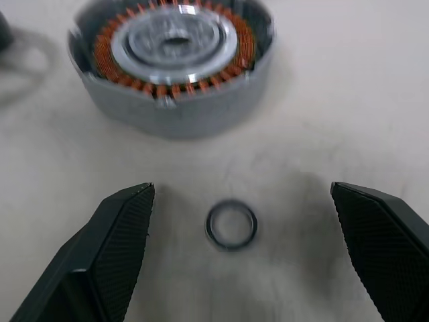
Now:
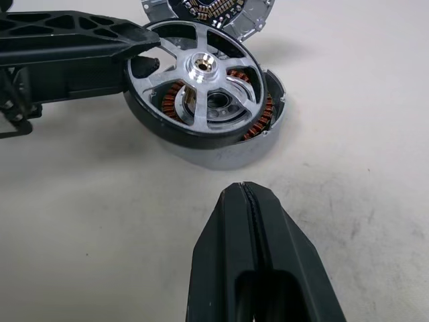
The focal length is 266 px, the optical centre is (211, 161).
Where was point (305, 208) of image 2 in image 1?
[312, 187]
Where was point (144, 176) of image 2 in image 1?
[68, 157]
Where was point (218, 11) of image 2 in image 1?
out of view
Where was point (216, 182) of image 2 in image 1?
[179, 158]
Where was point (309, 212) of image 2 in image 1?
[318, 192]
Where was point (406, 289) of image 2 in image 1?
out of view
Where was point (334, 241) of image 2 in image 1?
hidden
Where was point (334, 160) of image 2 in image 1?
[344, 117]
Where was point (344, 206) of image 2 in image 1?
[365, 180]
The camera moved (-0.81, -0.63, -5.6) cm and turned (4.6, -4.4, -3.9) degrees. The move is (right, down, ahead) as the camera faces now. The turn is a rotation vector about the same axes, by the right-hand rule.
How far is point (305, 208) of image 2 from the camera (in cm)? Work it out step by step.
Same point in image 1: (312, 187)
Lens distortion: small
Without the rotation = (312, 187) rotated by (-4.6, 4.4, 3.9) degrees = (335, 218)
Parallax in x = 335 - 305 = 30 px
Pixels from centre = 335 - 211 = 124 px
Depth = (focal length * move right - pixels from centre * move ahead) / parallax = (266 * (-0.81) - 124 * (-5.6)) / 30 = (-215.46 - (-694.4)) / 30 = 478.94 / 30 = 16.0 cm
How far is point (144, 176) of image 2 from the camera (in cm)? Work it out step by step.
Same point in image 1: (68, 157)
Lens distortion: small
Without the rotation = (68, 157) rotated by (-4.6, 4.4, 3.9) degrees = (93, 169)
Parallax in x = 93 - 144 = -51 px
Pixels from centre = 93 - 211 = -118 px
Depth = (focal length * move right - pixels from centre * move ahead) / parallax = (266 * (-0.81) - (-118) * (-5.6)) / (-51) = (-215.46 - 660.8) / (-51) = -876.26 / (-51) = 17.2 cm
